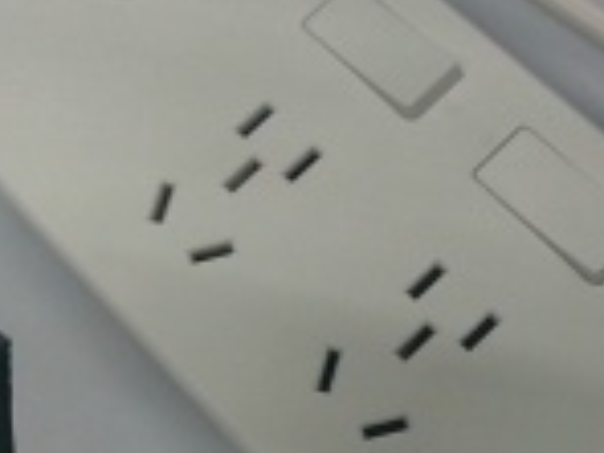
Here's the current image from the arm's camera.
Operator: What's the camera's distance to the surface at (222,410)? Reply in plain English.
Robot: Depth: 15.1 cm.
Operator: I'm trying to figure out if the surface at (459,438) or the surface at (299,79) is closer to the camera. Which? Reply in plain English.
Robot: Closer: the surface at (459,438)
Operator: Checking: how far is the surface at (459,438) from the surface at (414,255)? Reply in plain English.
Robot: They're about 3.3 cm apart.
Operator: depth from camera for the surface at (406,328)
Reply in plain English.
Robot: I'd say 15.4 cm.
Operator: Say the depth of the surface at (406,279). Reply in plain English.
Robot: 15.7 cm or so.
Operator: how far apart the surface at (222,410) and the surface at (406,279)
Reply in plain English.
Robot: Approximately 3.9 cm.
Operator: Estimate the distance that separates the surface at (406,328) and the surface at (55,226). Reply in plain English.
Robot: Just about 6.7 cm.
